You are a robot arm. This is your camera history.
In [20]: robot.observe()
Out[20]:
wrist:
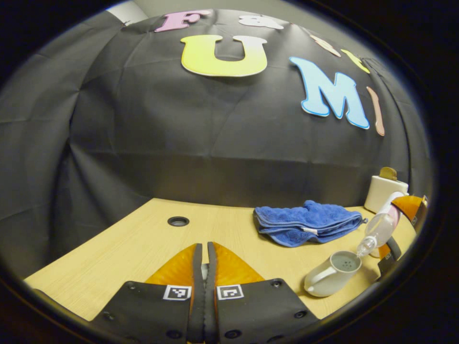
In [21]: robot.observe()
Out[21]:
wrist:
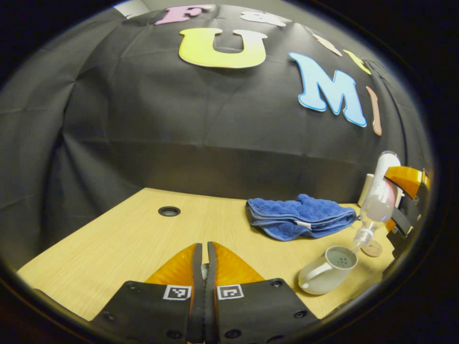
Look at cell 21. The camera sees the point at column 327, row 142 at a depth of 46.7 cm.
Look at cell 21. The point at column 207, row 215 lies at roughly 37.8 cm from the camera.
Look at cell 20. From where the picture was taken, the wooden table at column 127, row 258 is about 17.5 cm away.
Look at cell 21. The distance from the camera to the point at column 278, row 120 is 45.0 cm.
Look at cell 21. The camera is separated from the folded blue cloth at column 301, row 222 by 30.2 cm.
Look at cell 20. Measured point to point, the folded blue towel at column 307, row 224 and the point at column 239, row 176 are 26.4 cm apart.
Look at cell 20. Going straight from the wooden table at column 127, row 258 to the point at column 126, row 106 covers 50.2 cm.
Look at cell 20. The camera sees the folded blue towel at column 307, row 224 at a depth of 30.7 cm.
